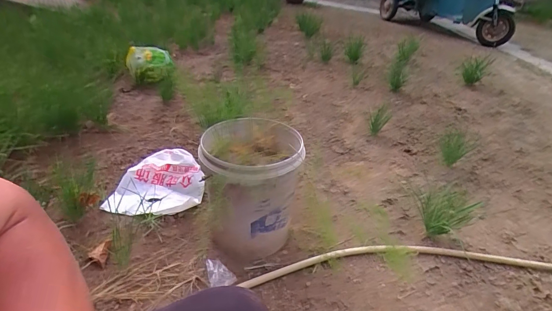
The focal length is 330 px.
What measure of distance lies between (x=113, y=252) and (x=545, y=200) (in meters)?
1.611

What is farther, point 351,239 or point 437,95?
point 437,95

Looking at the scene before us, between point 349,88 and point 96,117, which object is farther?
point 349,88

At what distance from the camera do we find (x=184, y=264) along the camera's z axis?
1.006 meters

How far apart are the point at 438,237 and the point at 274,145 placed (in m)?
0.635

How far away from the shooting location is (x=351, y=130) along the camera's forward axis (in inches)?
68.68

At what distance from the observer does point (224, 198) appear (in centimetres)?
71.5

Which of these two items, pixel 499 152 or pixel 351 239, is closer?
pixel 351 239

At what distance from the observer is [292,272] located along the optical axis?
99.7 centimetres

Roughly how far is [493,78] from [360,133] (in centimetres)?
147.4

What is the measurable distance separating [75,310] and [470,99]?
2.466 metres

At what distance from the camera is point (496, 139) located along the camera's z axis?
1708mm

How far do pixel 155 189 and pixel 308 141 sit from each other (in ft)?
2.459

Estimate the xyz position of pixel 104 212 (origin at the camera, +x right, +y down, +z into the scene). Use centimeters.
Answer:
(-60.2, 19.9, 116.3)

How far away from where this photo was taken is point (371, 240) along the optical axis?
3.626 ft

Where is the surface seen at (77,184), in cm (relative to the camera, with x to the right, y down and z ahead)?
(-65.8, 9.7, 110.1)

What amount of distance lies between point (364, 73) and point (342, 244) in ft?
4.933

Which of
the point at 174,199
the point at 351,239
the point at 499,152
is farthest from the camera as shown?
the point at 499,152

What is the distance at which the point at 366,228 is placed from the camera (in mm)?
1155

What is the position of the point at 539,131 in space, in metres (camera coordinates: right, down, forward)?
(1.430, -0.132, 1.799)

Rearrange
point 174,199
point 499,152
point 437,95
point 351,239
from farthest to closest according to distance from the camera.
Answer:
point 437,95
point 499,152
point 174,199
point 351,239

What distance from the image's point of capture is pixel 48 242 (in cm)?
26.8

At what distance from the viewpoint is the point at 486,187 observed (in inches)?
55.65
